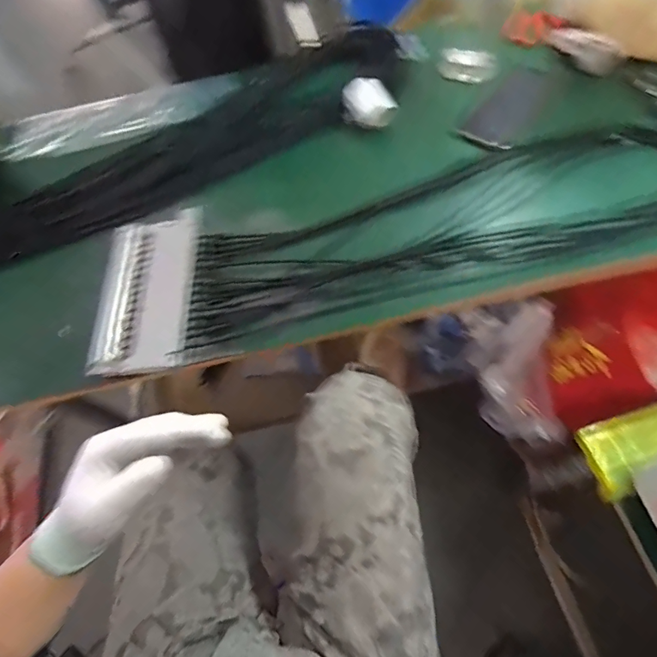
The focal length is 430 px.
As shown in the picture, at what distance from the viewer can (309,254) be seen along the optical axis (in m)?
0.526

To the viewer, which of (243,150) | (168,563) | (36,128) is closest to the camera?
(168,563)

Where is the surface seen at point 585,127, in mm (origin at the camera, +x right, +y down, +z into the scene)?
(345, -270, 571)

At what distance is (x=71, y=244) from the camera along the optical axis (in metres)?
0.581

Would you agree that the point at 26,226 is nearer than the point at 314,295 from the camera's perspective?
No

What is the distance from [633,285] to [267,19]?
25.94 inches

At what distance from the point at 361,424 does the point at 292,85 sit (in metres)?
0.484

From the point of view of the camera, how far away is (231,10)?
0.700m

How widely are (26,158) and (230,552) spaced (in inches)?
25.16

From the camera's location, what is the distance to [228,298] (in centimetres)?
50.7

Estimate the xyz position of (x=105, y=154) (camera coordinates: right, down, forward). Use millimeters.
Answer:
(-325, -253, 622)

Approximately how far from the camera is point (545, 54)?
0.623 meters

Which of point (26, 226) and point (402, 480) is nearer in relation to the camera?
point (402, 480)

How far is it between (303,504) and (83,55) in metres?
2.526

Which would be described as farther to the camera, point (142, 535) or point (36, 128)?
point (36, 128)

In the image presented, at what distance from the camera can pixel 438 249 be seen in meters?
0.521

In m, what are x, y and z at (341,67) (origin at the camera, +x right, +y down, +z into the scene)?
(0.020, -0.382, 0.624)

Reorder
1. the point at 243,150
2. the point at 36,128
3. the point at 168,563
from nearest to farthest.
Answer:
the point at 168,563, the point at 243,150, the point at 36,128

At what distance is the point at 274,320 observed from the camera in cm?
49.1

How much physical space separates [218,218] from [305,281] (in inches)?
5.95

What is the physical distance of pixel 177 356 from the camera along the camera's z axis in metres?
0.470

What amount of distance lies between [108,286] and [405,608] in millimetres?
480

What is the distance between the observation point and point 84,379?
475 mm
